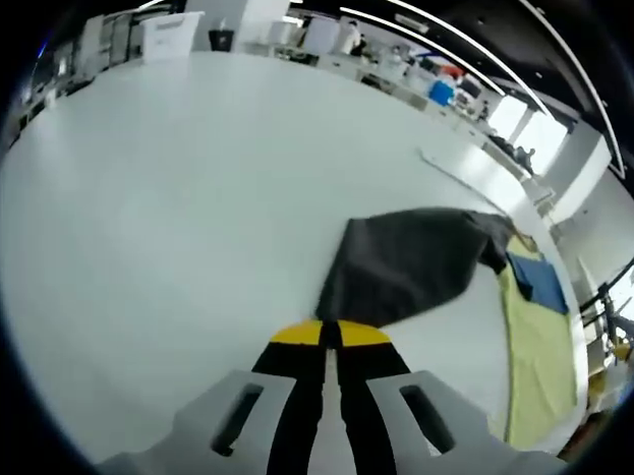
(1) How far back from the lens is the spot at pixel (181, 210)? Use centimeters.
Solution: 14.5 centimeters
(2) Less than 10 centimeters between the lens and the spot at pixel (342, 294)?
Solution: no
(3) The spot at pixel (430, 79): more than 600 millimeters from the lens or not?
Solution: yes
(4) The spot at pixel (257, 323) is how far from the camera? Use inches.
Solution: 4.5 inches
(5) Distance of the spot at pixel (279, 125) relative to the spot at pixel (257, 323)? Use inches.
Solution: 10.0 inches
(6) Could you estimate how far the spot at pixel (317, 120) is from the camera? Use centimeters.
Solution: 30.9 centimeters
